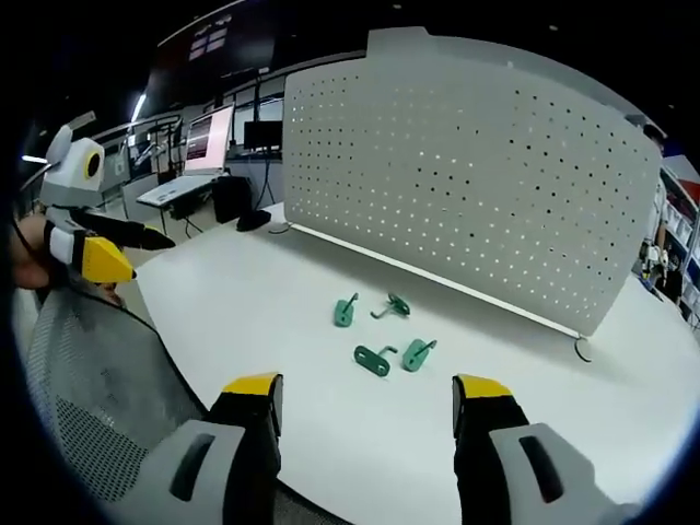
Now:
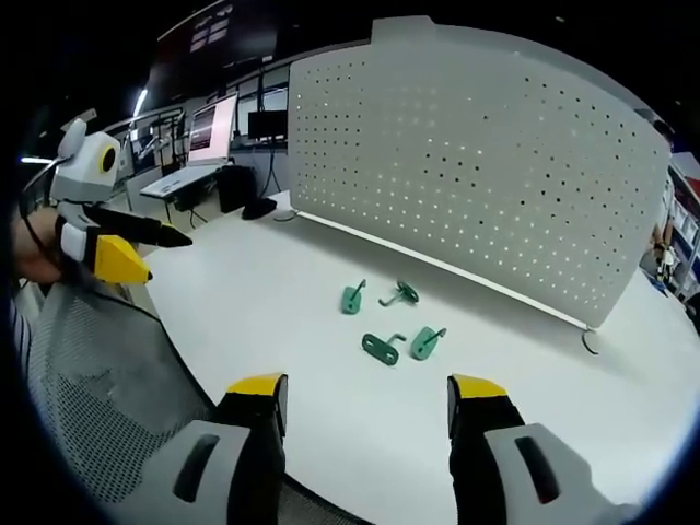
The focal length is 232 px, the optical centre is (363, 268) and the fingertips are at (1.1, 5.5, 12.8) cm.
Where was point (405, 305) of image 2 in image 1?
[397, 318]
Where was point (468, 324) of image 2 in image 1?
[459, 335]
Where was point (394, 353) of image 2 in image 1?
[385, 365]
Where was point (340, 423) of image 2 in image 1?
[334, 433]
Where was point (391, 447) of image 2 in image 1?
[382, 456]
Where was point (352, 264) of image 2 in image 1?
[345, 277]
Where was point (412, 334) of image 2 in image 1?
[404, 346]
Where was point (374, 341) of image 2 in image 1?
[366, 353]
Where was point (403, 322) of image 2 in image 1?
[394, 334]
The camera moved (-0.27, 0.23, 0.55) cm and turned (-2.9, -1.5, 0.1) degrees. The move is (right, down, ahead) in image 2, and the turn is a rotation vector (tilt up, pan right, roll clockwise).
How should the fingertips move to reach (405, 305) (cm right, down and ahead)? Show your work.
In image 1: (397, 318)
Lens distortion: small
Corrected for the turn = (397, 318) rotated by (2.9, 1.5, -0.1) degrees = (403, 306)
Shift in x = 403 − 405 = -2 px, too small to triangulate
Estimated depth ≈ 30.7 cm
Right of the camera ≈ 5.7 cm
Down from the camera ≈ 5.0 cm
From the fingertips = (right, down, depth) − fingertips = (5.7, 5.0, 30.7) − (1.1, 5.5, 12.8) = (4.6, -0.5, 17.9) cm
Would the fingertips close on that exact spot? no
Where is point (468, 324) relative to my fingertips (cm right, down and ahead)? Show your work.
In image 1: (459, 335)
Lens distortion: small
Corrected for the turn = (459, 335) rotated by (2.9, 1.5, -0.1) degrees = (465, 323)
Shift in x = 465 − 468 = -3 px, too small to triangulate
Estimated depth ≈ 28.1 cm
Right of the camera ≈ 14.0 cm
Down from the camera ≈ 7.4 cm
From the fingertips = (right, down, depth) − fingertips = (14.0, 7.4, 28.1) − (1.1, 5.5, 12.8) = (12.9, 1.9, 15.3) cm
Would the fingertips close on that exact spot? no
